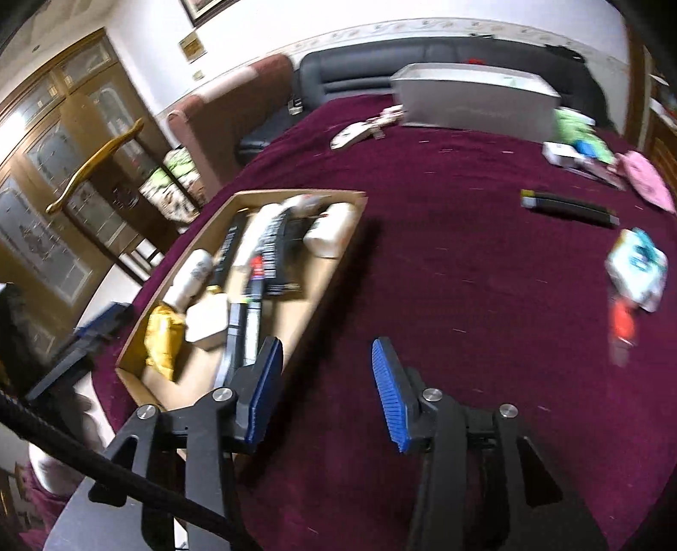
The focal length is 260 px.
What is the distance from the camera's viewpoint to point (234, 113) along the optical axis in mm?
1174

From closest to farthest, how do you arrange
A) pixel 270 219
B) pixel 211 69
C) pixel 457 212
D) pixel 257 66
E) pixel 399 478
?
pixel 399 478, pixel 457 212, pixel 270 219, pixel 257 66, pixel 211 69

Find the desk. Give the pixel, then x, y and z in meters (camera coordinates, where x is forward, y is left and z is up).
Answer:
(468, 263), at (0.233, -0.125, 0.012)

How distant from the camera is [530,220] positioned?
23.9cm

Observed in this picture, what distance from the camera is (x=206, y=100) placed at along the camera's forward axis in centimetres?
99.0

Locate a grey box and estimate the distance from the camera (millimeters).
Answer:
(476, 100), 316 millimeters

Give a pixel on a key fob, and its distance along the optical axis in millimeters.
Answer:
(354, 132), 417 millimeters

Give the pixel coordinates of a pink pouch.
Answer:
(645, 179)

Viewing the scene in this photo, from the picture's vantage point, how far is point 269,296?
26.5cm

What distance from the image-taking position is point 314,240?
26.3 centimetres

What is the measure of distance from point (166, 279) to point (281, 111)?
4.893 feet

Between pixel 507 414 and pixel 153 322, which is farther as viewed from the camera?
pixel 153 322

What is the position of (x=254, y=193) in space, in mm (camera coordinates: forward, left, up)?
(339, 114, 113)

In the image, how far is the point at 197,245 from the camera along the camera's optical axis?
0.32 m

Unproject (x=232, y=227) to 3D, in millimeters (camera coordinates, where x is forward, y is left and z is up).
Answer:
(334, 143, 65)

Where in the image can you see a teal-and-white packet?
(637, 267)

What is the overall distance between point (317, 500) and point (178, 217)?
2.03 m

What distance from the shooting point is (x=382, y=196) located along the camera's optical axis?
320 mm

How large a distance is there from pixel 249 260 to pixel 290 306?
72 mm

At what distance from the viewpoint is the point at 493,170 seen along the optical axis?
0.30 meters

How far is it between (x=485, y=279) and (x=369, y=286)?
111mm

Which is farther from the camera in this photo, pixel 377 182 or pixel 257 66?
pixel 257 66
